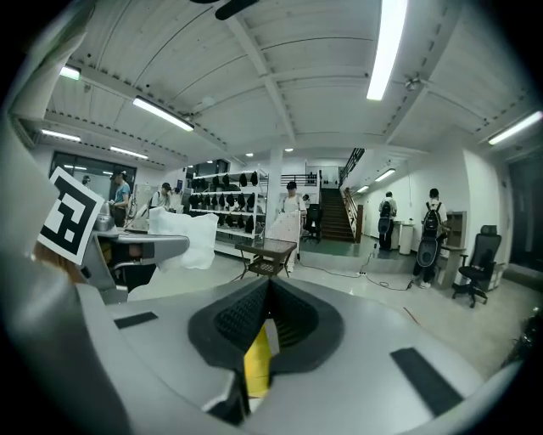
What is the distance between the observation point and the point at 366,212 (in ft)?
15.888

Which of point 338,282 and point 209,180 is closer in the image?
point 338,282

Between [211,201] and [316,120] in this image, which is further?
[211,201]

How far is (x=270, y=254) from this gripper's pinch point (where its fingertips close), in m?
1.186

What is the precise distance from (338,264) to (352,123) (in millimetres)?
2751

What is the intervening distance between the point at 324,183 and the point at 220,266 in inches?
186.45

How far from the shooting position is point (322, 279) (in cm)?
193.9

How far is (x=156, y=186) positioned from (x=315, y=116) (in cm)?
609.2

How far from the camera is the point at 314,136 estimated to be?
241.8 centimetres

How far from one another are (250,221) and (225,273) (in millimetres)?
1027

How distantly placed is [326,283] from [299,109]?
289.2cm

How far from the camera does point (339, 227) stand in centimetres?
411.0

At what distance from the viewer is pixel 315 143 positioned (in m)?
2.438

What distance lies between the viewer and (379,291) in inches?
54.59

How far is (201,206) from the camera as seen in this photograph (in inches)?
109.36

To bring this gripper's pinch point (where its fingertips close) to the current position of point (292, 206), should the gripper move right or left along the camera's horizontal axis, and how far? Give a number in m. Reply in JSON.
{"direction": "right", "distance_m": 0.372}

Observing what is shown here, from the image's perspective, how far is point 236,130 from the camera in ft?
8.214

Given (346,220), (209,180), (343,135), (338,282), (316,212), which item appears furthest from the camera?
(346,220)

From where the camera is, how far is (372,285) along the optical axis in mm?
1602

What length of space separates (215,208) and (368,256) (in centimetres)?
345.9

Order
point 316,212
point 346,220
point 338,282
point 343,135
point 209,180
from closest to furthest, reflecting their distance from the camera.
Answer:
point 338,282
point 343,135
point 209,180
point 316,212
point 346,220

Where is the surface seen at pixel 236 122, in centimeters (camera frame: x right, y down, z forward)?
(-73.6, -188.4, 223.0)

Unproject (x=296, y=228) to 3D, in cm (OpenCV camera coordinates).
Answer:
(39.1, 20.9, 204.5)

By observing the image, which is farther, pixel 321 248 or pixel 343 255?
pixel 321 248

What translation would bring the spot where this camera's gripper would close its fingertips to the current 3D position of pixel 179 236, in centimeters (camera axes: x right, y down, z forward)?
(-11.9, -2.4, 4.3)

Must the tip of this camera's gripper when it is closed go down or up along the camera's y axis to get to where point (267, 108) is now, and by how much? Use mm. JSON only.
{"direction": "up", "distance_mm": 1883}

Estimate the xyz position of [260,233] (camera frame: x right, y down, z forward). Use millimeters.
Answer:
(-236, 369, 2597)
